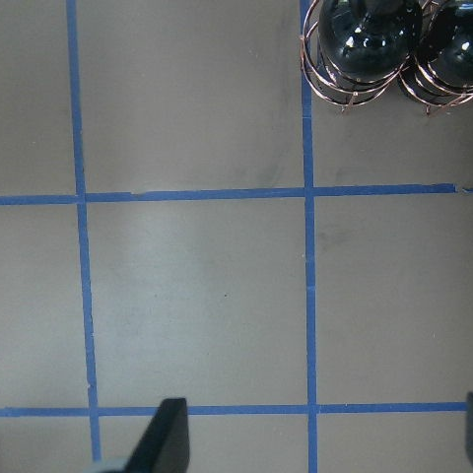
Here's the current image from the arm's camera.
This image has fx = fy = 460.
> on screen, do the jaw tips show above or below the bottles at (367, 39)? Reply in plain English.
In the frame, the jaw tips are below the bottles at (367, 39).
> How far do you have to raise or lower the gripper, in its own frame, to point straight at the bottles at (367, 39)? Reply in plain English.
Just 0.173 m up.
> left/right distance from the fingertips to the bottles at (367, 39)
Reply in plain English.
0.037 m right, roughly.
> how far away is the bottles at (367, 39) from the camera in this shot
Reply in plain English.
I'd estimate 0.294 m.
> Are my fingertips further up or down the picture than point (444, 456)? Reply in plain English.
The fingertips are further up in the picture.
